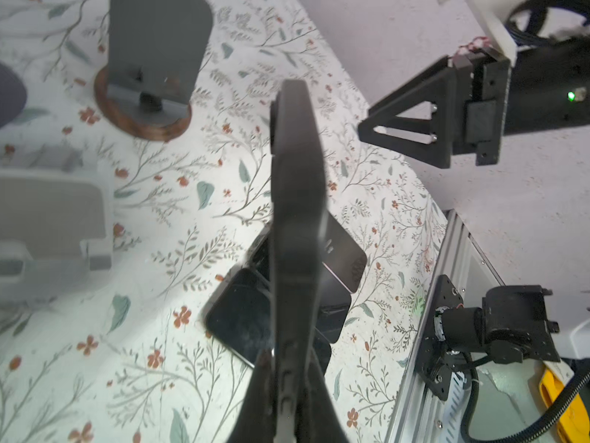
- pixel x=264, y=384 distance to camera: 7.2 centimetres.
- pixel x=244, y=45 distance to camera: 38.8 centimetres.
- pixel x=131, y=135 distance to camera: 24.9 centimetres.
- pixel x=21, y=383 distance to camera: 16.1 centimetres.
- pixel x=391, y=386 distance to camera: 34.5 centimetres.
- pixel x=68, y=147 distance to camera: 21.6 centimetres.
